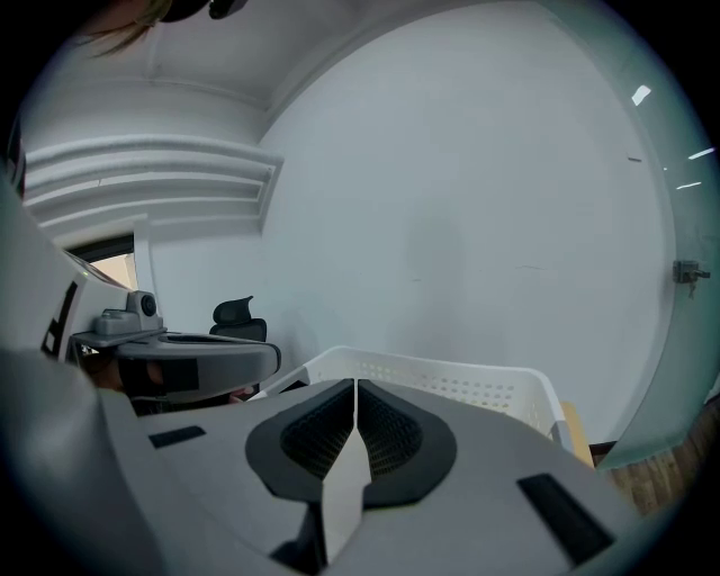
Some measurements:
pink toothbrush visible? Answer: no
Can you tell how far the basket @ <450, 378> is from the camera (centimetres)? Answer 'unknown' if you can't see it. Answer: roughly 23cm
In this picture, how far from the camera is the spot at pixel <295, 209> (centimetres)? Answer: roughly 104cm
